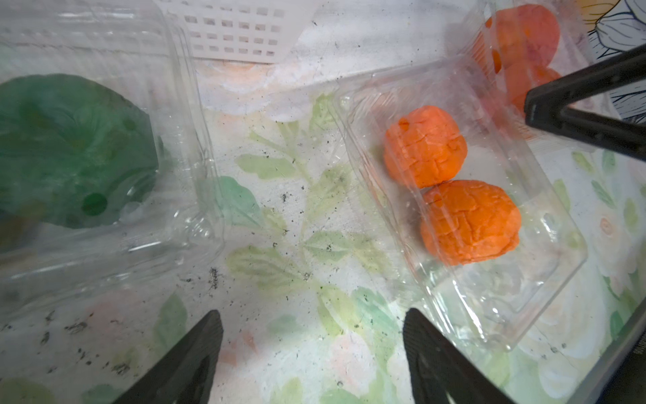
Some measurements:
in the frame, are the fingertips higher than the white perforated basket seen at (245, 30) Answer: No
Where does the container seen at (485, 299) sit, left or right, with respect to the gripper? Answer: Right
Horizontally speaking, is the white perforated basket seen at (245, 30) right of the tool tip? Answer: No
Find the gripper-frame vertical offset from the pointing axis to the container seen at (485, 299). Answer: 80 millimetres down
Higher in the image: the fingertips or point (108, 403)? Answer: The fingertips
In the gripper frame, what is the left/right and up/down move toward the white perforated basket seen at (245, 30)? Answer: 47 millimetres left / 112 millimetres up
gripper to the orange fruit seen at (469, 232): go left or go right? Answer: Right
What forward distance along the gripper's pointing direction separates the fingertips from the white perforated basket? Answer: 121 millimetres
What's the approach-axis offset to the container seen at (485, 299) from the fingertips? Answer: 78 millimetres
